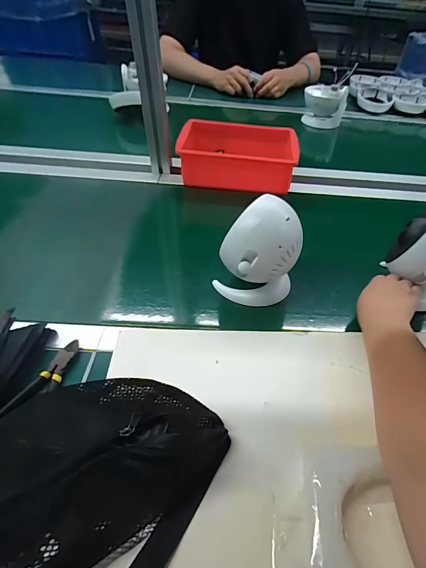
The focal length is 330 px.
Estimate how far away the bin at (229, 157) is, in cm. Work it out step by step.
Edge pixels: (174, 149), (298, 161)
Physical size ≈ 27.1 cm
Size in the image = √((298 - 174)² + (161 - 149)²) = 125 px
Distance from the camera = focal length × physical size / size in the image = 330 × 27.1 / 125 = 71.5 cm
